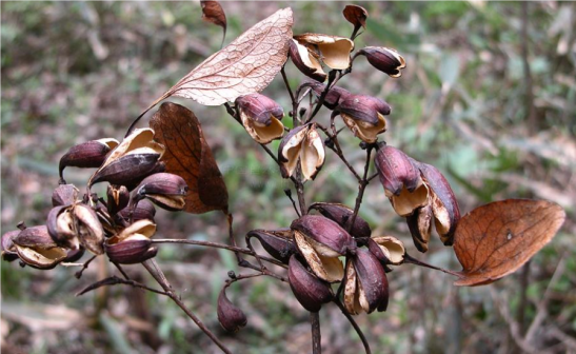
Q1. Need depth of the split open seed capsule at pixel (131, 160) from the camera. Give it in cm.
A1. Estimated at 22.6 centimeters.

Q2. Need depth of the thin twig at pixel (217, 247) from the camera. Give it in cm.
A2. Estimated at 23.2 centimeters.

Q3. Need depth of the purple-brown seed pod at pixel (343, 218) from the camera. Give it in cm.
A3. Estimated at 23.4 centimeters.

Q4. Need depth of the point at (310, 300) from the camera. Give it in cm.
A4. Estimated at 22.0 centimeters.

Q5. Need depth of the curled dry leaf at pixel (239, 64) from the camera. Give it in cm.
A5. Estimated at 23.2 centimeters.

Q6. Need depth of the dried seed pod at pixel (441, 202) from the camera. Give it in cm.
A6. Estimated at 22.1 centimeters.

